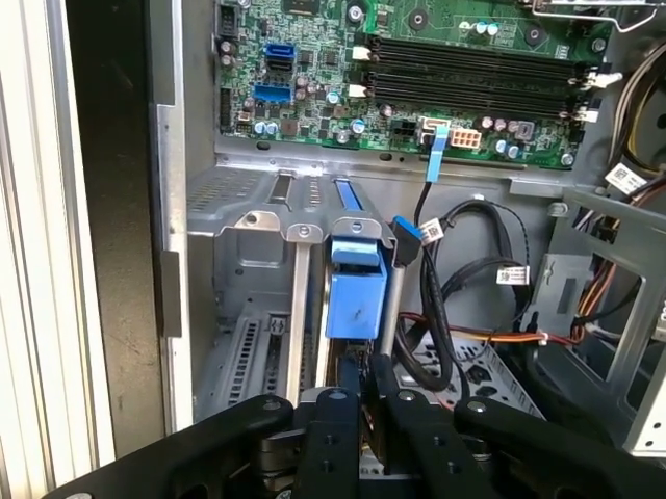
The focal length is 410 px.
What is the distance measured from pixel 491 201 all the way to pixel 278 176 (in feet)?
0.535

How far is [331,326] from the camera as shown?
160 millimetres

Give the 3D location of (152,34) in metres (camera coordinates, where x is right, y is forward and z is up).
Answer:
(-0.050, 0.112, 0.061)

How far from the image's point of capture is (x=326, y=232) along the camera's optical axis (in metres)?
0.149

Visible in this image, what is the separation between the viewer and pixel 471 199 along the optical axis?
30.5 cm

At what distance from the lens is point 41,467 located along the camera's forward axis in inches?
15.10

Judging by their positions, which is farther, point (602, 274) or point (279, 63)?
point (602, 274)

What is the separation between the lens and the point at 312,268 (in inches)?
6.37

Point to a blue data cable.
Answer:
(432,167)

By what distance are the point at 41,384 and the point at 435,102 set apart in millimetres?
394

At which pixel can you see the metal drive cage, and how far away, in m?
[237, 265], 0.316 m

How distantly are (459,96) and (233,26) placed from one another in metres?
0.148

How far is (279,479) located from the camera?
0.343 ft

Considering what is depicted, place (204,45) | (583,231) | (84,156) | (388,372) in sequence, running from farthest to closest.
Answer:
(583,231), (204,45), (388,372), (84,156)

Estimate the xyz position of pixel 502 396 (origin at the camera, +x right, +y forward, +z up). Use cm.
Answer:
(11.9, 28.8, -10.0)

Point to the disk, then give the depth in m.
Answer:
(354, 282), 0.155 m

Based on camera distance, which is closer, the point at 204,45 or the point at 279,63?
the point at 204,45

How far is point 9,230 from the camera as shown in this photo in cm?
30.6

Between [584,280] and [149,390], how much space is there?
0.272 metres

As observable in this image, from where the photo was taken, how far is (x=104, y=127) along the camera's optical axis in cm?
11.5
